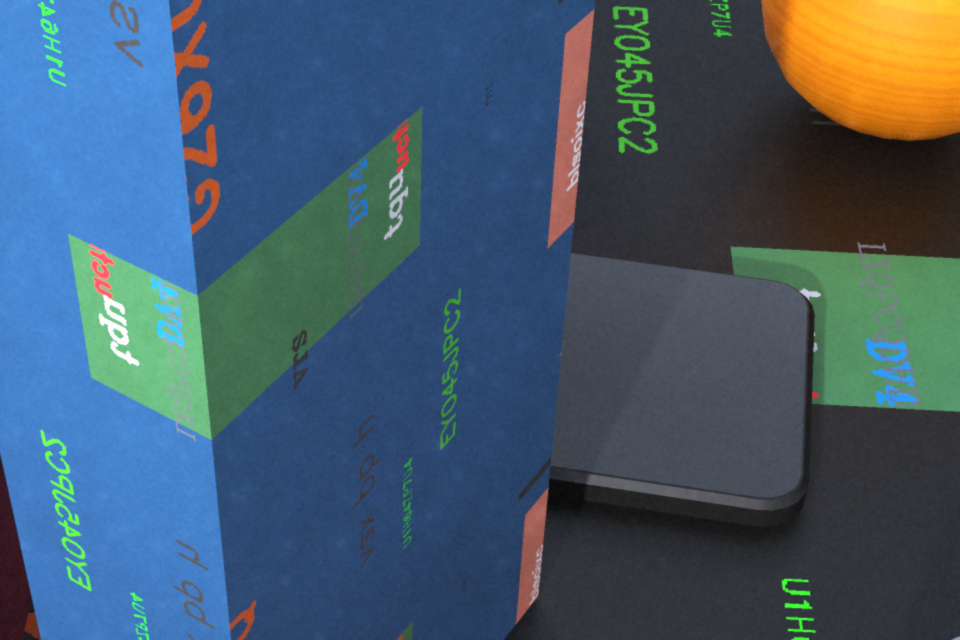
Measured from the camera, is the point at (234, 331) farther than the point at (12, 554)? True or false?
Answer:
False.
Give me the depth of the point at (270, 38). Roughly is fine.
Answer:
Around 7 inches.
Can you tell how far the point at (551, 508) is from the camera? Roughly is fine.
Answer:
Around 14 inches.
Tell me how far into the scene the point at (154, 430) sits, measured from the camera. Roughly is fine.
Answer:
Around 8 inches.
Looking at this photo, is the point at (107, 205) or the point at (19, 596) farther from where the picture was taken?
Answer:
The point at (19, 596).
